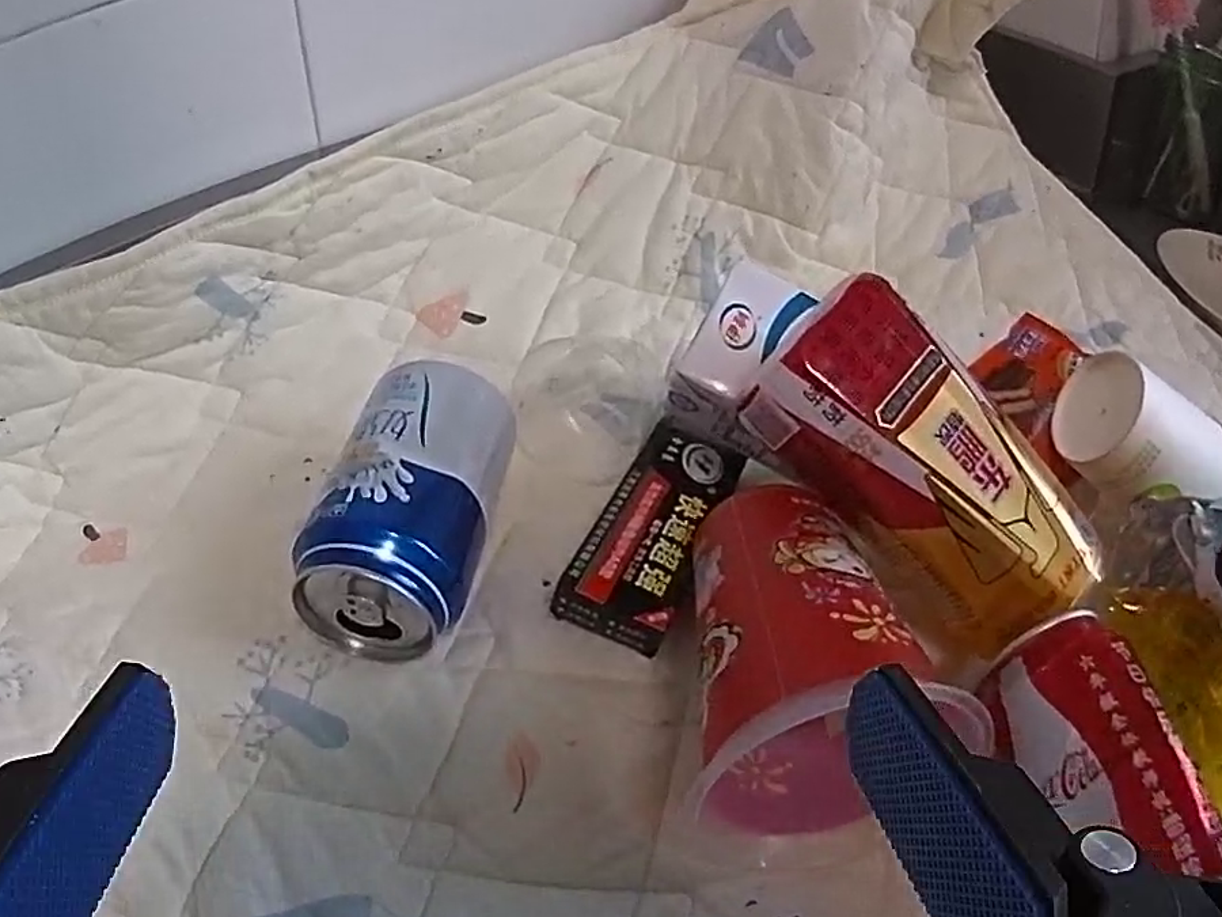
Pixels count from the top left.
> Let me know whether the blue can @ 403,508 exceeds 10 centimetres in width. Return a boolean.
false
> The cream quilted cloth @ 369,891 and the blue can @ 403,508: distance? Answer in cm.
~13.0 centimetres
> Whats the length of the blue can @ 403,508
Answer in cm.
Approximately 12.1 centimetres.
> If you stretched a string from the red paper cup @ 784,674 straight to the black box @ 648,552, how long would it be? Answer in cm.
roughly 11.0 centimetres
